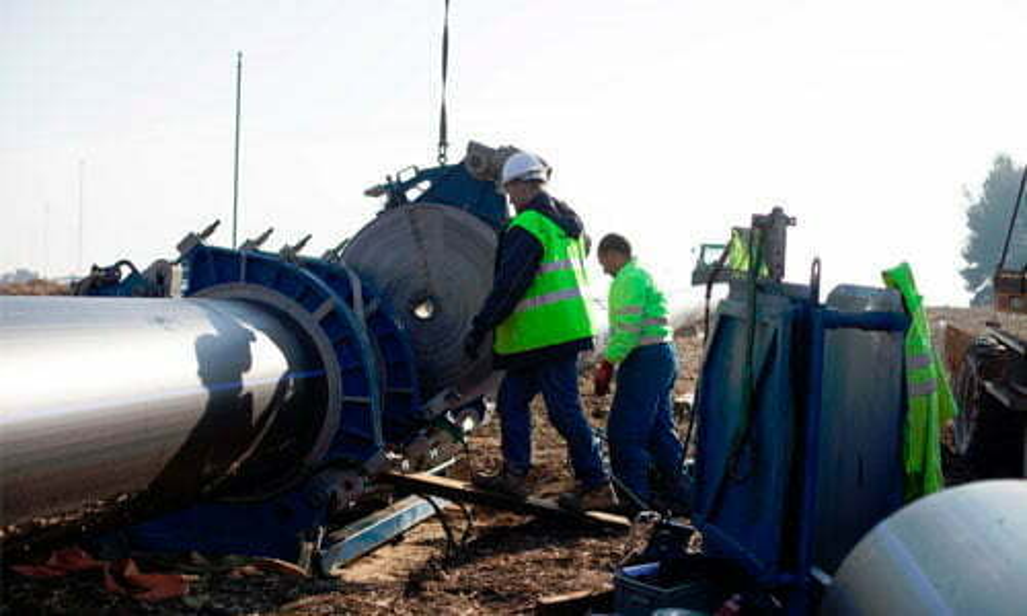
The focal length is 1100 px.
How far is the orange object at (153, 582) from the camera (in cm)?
497.5
